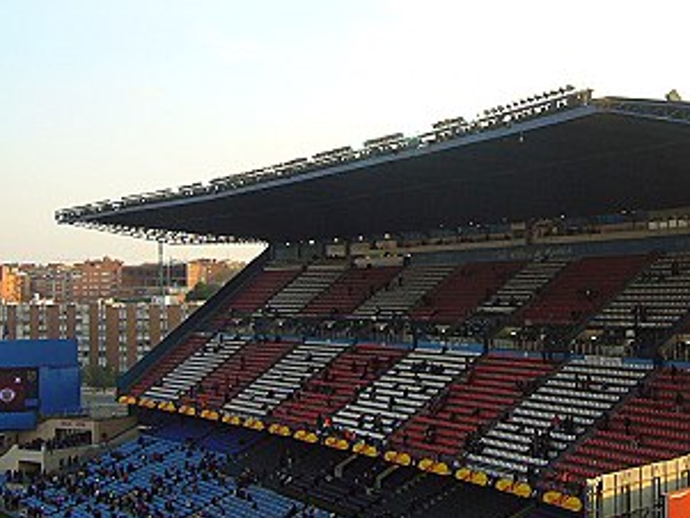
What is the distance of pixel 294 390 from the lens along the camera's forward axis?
160 ft

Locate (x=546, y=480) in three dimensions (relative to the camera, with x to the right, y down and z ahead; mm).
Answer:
(5574, 6108, 30700)

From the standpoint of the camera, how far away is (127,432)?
61279mm

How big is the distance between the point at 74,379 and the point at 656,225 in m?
35.1

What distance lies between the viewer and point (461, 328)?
45.1m

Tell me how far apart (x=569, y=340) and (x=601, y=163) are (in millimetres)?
7943

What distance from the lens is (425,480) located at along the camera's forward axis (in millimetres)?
37813

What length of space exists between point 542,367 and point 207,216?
22.1 meters

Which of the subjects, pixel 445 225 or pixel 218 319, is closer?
pixel 445 225

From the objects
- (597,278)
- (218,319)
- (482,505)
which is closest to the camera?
(482,505)

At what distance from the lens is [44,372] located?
62452 millimetres

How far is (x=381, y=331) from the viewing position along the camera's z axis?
163ft

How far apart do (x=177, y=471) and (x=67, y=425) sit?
12484mm

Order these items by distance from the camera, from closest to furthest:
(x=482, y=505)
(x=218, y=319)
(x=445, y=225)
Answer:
(x=482, y=505)
(x=445, y=225)
(x=218, y=319)

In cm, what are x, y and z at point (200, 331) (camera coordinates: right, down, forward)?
(-834, 419, 6606)

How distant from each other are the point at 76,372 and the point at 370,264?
1757 centimetres

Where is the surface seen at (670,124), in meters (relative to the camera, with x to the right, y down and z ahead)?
(7.69, -3.17, 25.91)

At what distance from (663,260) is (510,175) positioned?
305 inches

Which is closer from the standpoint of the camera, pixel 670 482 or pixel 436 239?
pixel 670 482

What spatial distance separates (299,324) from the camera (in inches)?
2256

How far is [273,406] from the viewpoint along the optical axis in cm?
4833

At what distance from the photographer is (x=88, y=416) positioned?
62.0 m

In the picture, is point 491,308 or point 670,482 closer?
point 670,482
